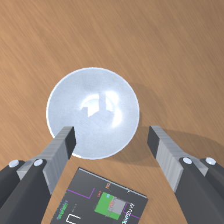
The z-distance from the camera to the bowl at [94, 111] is 237mm.
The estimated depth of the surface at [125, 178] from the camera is 250mm.
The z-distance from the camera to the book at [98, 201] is 229mm.
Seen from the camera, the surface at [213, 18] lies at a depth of 298mm.
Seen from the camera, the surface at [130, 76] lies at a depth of 256mm.
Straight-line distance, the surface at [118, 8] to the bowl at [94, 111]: 250mm.
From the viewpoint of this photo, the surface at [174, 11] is 278mm away.
